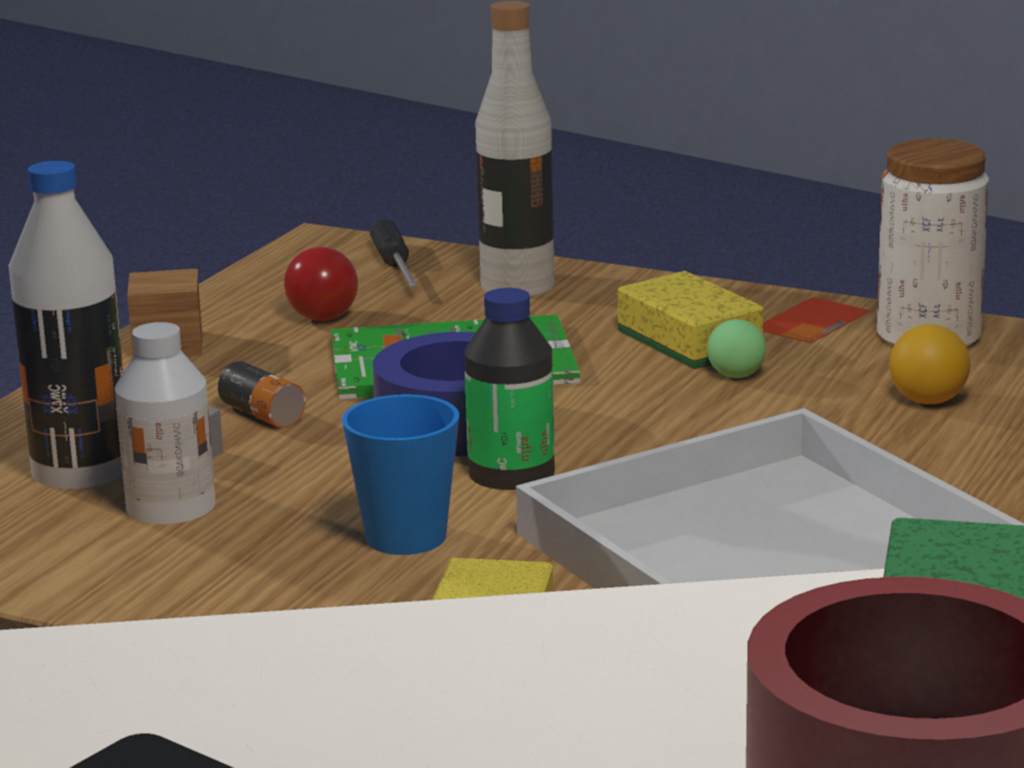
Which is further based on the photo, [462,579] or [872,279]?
[872,279]

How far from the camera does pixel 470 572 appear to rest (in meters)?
1.443

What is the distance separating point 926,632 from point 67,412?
38.07 inches

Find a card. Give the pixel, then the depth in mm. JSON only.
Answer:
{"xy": [812, 319], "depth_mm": 1890}

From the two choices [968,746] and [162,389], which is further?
[162,389]

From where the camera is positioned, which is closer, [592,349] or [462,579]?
[462,579]

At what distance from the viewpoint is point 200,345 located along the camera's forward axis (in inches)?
72.89

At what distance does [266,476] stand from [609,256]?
3.015m

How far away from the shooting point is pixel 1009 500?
1.577 m

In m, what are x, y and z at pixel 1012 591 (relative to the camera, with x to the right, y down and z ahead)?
(0.159, 0.066, 0.772)

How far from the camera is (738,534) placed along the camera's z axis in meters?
1.533

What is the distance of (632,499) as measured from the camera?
1.580 metres

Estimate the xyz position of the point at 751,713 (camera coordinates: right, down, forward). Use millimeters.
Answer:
(69, 95, 701)

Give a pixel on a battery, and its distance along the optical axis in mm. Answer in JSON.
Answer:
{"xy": [261, 394], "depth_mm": 1710}

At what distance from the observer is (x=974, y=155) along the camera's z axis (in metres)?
1.783

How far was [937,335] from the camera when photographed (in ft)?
5.589

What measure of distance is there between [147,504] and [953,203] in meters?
0.626

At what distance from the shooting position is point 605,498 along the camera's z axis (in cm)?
156.9

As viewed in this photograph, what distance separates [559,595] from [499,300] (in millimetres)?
746
